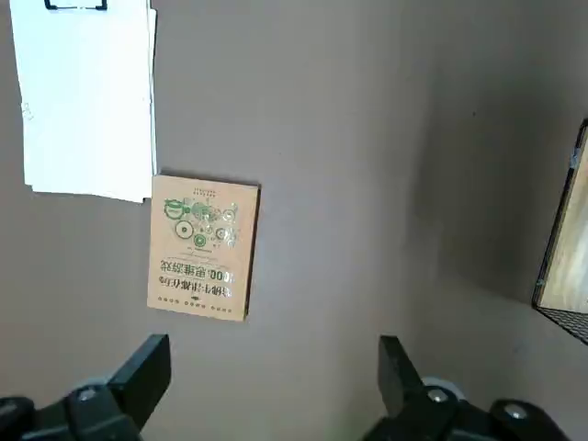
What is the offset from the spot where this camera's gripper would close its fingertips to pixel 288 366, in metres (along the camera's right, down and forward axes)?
(-0.005, 0.199, 0.475)

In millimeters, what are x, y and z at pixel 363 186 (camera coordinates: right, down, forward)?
(107, -61, 564)

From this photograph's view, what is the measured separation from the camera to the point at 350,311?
23.78 inches

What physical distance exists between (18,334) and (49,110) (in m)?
0.419

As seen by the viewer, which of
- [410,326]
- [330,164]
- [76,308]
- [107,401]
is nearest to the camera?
[107,401]

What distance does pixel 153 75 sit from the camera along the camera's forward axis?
1.823ft

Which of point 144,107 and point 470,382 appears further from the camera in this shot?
point 470,382

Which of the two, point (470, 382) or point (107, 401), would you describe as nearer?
point (107, 401)

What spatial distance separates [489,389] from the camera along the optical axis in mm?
611

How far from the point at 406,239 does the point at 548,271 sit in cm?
22.8

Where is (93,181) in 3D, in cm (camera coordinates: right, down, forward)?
(-34.0, -7.4, 59.5)

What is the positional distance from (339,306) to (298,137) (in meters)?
0.287

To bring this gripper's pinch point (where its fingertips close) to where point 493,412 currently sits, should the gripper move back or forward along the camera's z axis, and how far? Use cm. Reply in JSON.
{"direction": "back", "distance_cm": 6.5}

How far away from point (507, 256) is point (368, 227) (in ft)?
0.744

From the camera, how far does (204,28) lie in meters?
0.537

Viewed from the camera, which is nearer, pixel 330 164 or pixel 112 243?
pixel 330 164

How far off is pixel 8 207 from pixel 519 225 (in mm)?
855

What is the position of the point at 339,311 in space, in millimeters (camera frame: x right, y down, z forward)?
(74, 147, 605)

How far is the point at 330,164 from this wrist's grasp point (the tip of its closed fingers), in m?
0.435

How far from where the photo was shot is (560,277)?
55.4 cm

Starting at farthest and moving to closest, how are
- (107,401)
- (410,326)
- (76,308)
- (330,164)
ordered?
(76,308)
(410,326)
(330,164)
(107,401)

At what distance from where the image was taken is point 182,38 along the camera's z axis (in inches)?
21.33

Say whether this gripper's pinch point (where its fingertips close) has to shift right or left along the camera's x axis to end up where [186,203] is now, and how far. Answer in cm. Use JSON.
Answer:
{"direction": "left", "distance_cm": 16.9}

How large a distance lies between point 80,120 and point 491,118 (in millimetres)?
648

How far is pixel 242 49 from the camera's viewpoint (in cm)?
53.8

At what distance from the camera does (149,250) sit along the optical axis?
60.8 centimetres

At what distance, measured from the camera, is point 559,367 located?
595mm
